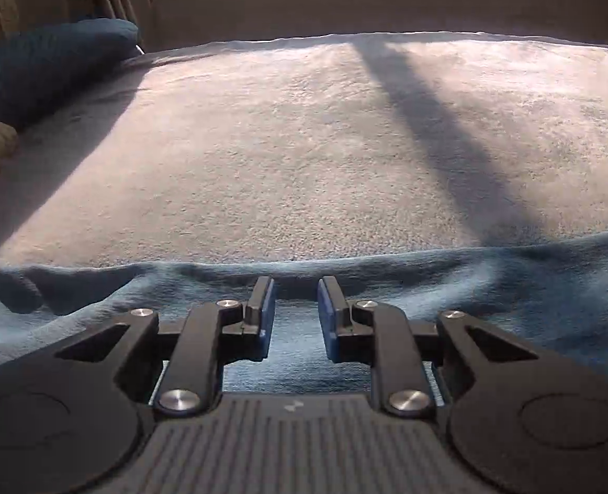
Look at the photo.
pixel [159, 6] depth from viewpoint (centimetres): 134.9
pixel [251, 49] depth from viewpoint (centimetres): 66.0
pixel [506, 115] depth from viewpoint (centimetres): 34.8
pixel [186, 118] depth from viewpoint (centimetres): 45.1
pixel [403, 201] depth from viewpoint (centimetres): 27.3
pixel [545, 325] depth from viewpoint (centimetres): 17.9
